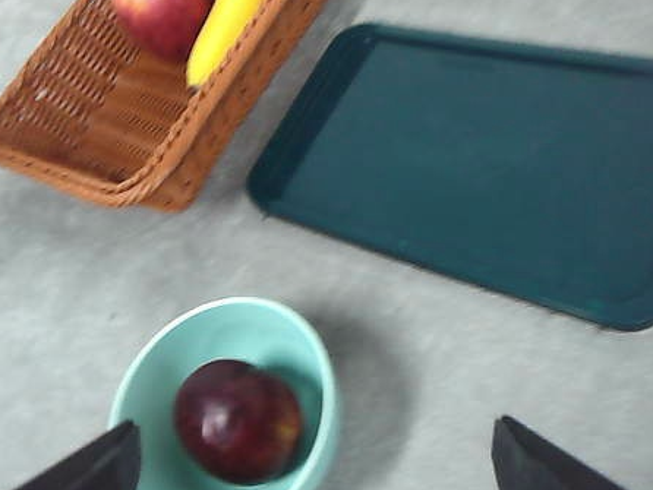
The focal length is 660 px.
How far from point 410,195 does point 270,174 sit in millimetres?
103

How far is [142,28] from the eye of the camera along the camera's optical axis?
1.624ft

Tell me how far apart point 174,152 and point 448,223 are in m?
0.17

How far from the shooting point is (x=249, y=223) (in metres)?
0.44

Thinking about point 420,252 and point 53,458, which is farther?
point 53,458

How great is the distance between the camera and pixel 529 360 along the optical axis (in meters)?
0.33

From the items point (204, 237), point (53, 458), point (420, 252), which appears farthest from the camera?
point (204, 237)

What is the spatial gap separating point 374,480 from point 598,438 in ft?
0.35

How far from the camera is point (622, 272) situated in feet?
1.08

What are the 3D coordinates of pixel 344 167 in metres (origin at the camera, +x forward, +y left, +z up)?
(0.430, -0.012, 0.050)

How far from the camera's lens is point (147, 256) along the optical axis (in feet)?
1.50

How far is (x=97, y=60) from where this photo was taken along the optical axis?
544 millimetres

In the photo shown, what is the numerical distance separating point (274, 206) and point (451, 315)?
142 millimetres

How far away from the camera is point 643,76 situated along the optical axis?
383 millimetres

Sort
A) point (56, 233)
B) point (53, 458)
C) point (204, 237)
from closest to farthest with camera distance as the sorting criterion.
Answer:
point (53, 458), point (204, 237), point (56, 233)

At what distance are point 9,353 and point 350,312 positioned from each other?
9.91 inches

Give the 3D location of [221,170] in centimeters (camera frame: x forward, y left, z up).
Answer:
(47.3, 7.5, 5.3)

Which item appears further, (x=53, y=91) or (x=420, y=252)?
(x=53, y=91)

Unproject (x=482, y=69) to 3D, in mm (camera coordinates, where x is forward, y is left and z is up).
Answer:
(429, -99, 111)

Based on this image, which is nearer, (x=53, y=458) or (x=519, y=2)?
(x=53, y=458)

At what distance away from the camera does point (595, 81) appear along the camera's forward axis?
39.3 cm

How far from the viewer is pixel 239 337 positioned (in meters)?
0.35

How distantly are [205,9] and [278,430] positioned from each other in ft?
1.10
